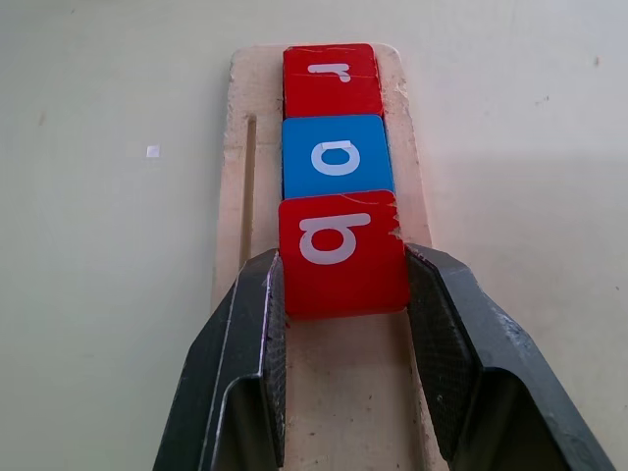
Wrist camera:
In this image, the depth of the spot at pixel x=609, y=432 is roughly 93 mm.
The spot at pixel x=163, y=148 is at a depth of 134 mm.
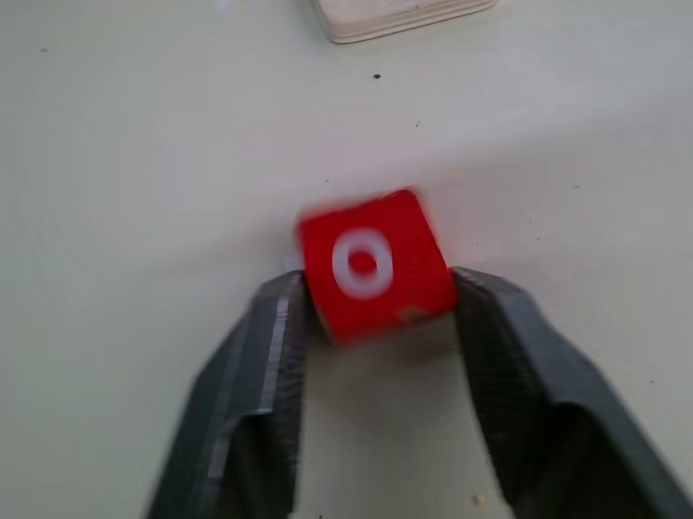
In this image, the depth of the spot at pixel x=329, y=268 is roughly 96 mm.
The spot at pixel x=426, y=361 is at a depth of 102 mm.
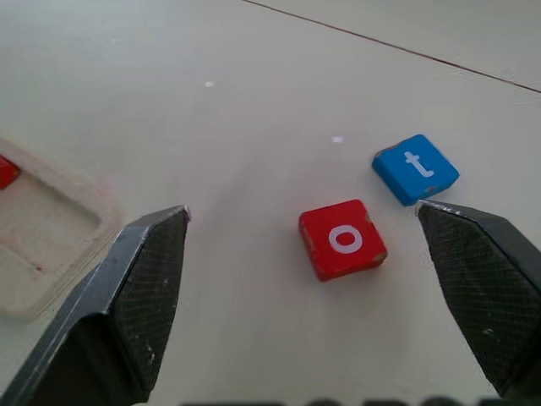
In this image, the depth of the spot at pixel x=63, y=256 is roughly 155 mm.
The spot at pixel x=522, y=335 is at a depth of 61 mm.
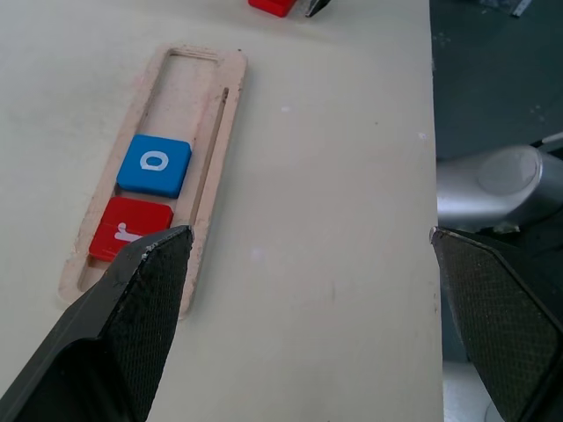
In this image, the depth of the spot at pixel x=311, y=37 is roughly 244 mm.
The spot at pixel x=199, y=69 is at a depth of 218 mm.
